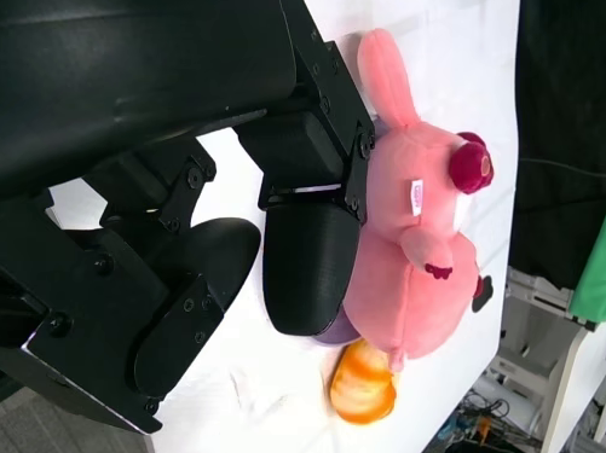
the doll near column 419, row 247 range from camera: 32.1 cm
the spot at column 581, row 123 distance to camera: 81.9 cm
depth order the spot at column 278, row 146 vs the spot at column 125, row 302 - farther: the spot at column 278, row 146
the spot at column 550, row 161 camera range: 88.8 cm
